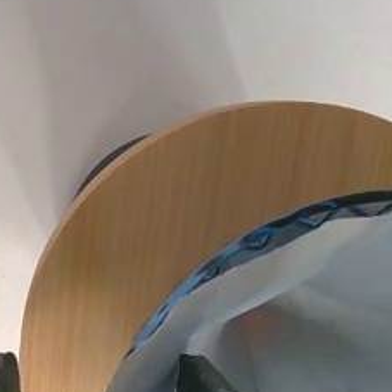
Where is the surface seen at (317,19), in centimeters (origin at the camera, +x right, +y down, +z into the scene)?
(4.7, -6.9, 31.4)

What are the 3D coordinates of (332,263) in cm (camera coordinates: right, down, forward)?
(2.3, 1.2, 12.9)

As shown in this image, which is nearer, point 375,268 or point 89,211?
point 375,268

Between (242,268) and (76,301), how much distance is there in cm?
6.3

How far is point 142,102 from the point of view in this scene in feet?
0.995

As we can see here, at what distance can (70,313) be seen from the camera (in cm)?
16.9

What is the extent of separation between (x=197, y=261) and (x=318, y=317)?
3.0 cm

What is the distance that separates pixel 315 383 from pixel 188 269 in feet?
0.127

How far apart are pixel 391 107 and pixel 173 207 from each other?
0.594 ft

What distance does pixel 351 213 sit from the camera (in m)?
0.118

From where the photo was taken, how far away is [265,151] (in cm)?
17.1

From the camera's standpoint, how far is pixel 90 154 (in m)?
0.302

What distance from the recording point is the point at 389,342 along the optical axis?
0.508 feet

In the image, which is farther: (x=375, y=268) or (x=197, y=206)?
(x=197, y=206)

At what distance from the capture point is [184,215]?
0.562ft

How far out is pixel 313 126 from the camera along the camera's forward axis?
0.563 feet
